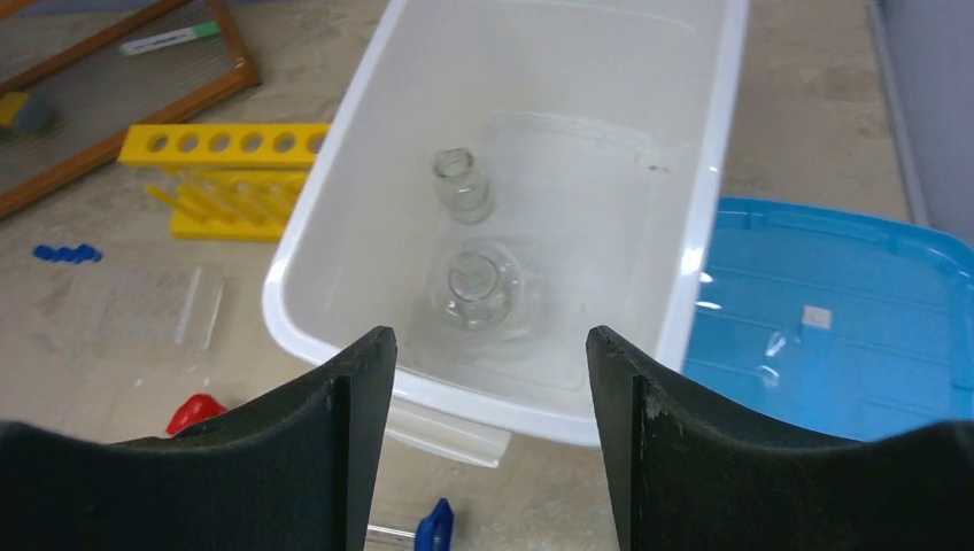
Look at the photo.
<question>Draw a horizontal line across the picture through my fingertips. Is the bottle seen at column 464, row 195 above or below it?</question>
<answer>above</answer>
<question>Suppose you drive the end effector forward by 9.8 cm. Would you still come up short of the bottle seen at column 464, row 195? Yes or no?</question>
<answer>yes</answer>
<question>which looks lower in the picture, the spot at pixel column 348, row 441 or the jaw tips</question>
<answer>the spot at pixel column 348, row 441</answer>
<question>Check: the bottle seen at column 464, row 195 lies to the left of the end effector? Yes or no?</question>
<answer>yes</answer>
